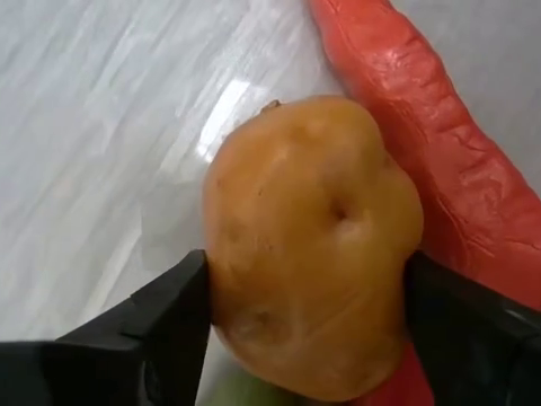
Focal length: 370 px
Which is the closer of the two, point (24, 202) or point (353, 224)?
Answer:
point (353, 224)
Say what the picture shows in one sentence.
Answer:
The picture shows a close view of a potato-like object between the black fingers of a gripper, with a long red item next to it on a grey surface.
How far is point (225, 146) from where the picture was taken, in inches?
Answer:
3.9
Which is the far one, the brown-orange potato located at (302, 236) or the point located at (450, 169)?
Answer:
point located at (450, 169)
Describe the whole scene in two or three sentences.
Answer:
A rounded, orange-brown object that looks like a potato sits between two black gripper fingers. A long, wrinkled red object, perhaps a pepper, lies beside it, and a bit of something green shows at the bottom. They are on a shiny, light grey surface.
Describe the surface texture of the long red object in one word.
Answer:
Wrinkled
Is the gap between the camera and point (166, 58) smaller than 7 in? Reply YES or NO.
Answer:
YES
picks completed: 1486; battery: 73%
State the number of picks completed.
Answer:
1486 picks
